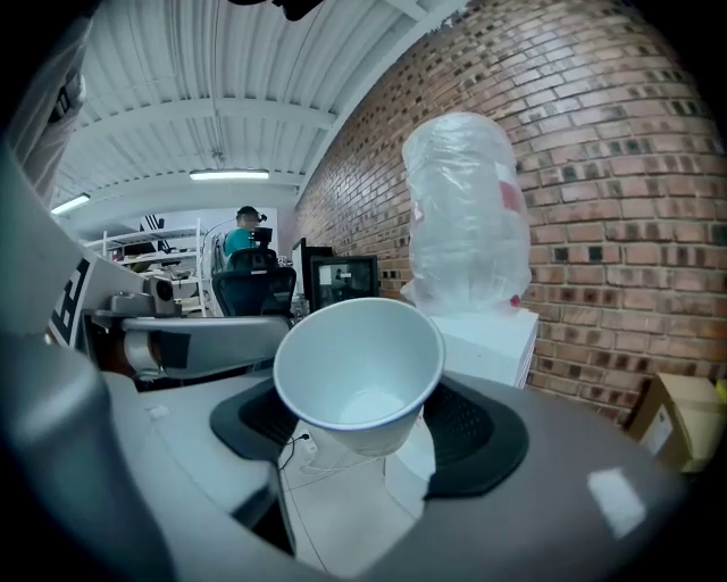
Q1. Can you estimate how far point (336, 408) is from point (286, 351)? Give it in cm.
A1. It's about 5.1 cm.

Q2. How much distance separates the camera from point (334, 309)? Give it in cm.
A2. The camera is 9.2 cm from point (334, 309).

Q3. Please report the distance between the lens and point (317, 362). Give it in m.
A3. It's about 0.087 m away.

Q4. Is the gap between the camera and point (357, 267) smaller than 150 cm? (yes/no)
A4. Yes

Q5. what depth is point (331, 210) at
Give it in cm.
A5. It's about 167.1 cm away.

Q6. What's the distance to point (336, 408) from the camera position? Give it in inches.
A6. It's about 3.6 in away.

